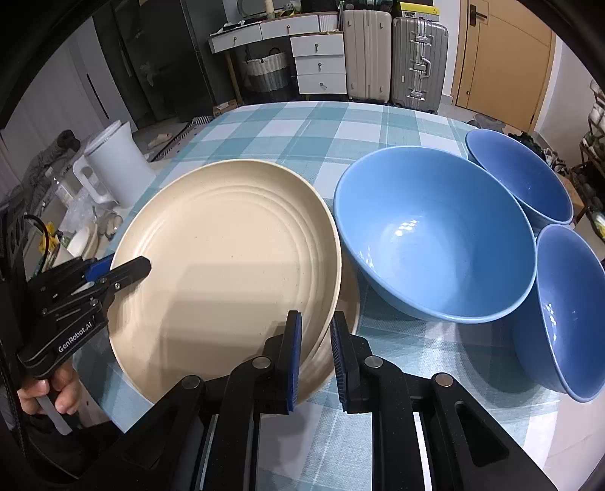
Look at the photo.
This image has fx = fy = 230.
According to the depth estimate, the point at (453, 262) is 22.2 centimetres from the camera.
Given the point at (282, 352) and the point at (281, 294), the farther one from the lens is the point at (281, 294).
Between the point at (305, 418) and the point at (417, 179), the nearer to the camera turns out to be the point at (305, 418).
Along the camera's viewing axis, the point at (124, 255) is 17.0 centimetres out.
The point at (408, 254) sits 24.2 centimetres from the camera.
